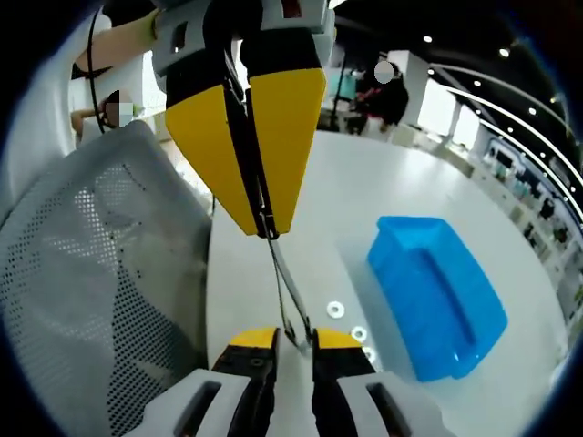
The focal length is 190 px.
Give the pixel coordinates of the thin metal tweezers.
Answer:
(283, 281)

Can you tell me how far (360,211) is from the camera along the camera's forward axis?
11.13 inches

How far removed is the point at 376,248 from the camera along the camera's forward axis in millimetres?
191

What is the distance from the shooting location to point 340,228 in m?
0.246

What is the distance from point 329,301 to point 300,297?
32 mm

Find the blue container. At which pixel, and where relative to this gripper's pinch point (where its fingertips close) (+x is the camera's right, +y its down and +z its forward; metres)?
(437, 291), offset (0.170, 0.010, 0.053)

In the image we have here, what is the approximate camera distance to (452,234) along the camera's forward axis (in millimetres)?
185

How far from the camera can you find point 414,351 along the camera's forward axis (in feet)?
0.395

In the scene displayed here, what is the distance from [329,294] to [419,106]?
4.181m

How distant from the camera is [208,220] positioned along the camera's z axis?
228 mm

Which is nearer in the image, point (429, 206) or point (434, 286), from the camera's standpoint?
point (434, 286)

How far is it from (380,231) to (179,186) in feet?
0.715

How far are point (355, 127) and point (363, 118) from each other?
6.60 inches

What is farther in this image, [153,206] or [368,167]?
[368,167]

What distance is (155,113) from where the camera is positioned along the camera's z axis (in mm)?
2289

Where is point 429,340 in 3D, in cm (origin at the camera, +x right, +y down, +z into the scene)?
(10.8, 8.6, 10.7)

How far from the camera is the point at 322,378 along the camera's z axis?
5.7 centimetres

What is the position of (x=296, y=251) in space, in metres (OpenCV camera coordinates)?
(0.003, 0.021, 0.209)
